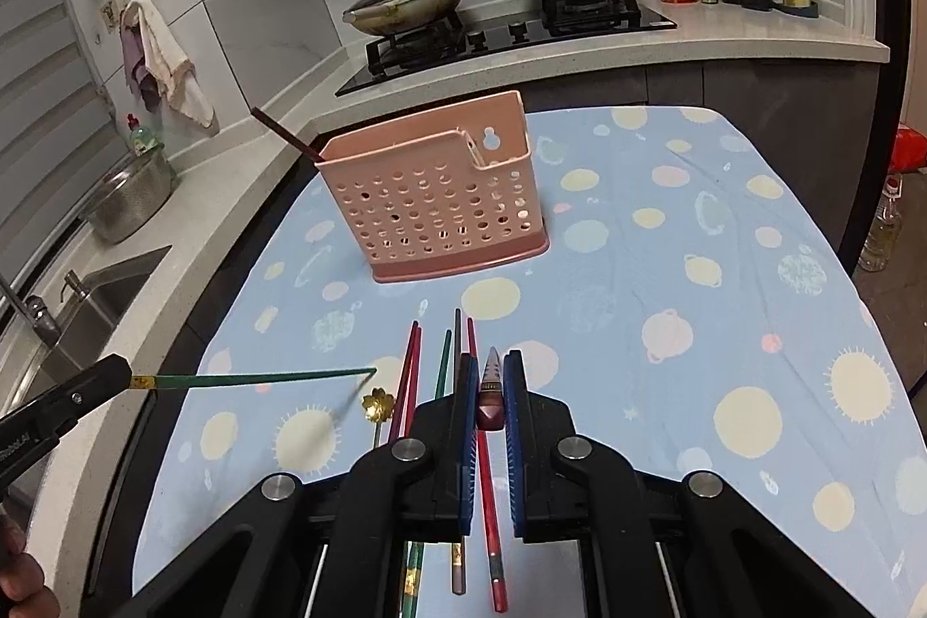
estimated width of the pink perforated utensil holder: 180 mm
farther from viewpoint the blue dotted cloth vs the pink perforated utensil holder: the pink perforated utensil holder
